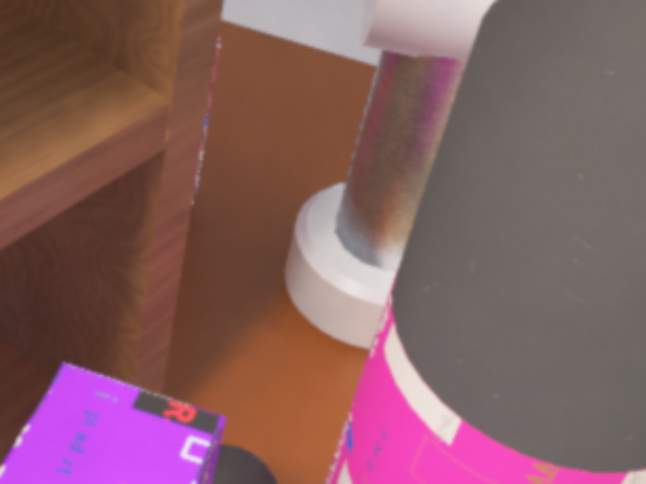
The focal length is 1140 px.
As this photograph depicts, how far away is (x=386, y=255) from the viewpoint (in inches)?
18.44

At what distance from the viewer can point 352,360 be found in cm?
48.1

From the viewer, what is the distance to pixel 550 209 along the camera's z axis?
0.221m

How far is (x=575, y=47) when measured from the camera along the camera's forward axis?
0.702 ft

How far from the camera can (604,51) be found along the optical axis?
0.689ft

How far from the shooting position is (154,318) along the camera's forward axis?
0.378 meters

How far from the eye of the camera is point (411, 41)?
39.4cm
